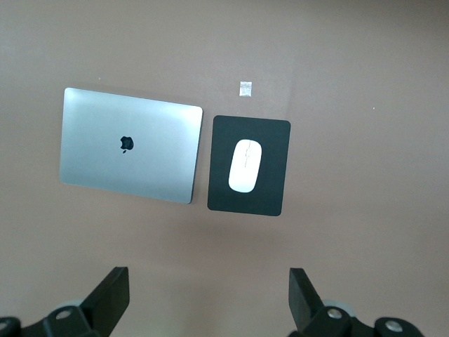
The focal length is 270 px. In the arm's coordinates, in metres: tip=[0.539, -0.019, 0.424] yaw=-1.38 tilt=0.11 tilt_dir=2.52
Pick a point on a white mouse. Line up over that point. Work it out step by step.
White mouse: at (243, 171)
Going straight down, the gripper lands at: (238, 167)
Offset right in the image ≈ 0.011 m
Offset up in the image ≈ -0.010 m
Image right, in the arm's axes = (cos(yaw), sin(yaw)) = (cos(-1.38), sin(-1.38)) = (0.190, -0.982)
Image up, in the arm's axes = (-sin(yaw), cos(yaw)) = (0.982, 0.190)
Move = offset right × image right + offset up × image up = 0.011 × (0.190, -0.982) + (-0.010) × (0.982, 0.190) = (-0.008, -0.013) m
Target = tip + move = (0.539, -0.019) + (-0.008, -0.013) = (0.531, -0.032) m
Distance to move = √((-0.008)² + (-0.013)²) = 0.015 m
Lined up to begin with (within 0.02 m)? 0.015 < 0.02, so yes
